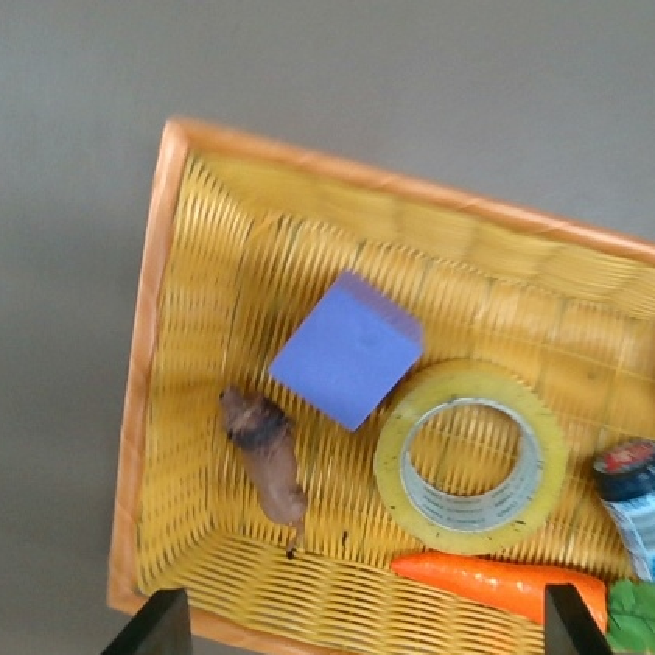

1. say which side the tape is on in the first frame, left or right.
right
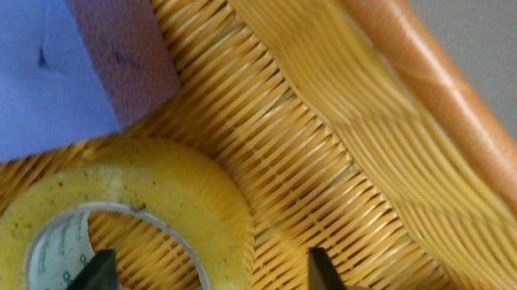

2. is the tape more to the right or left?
left
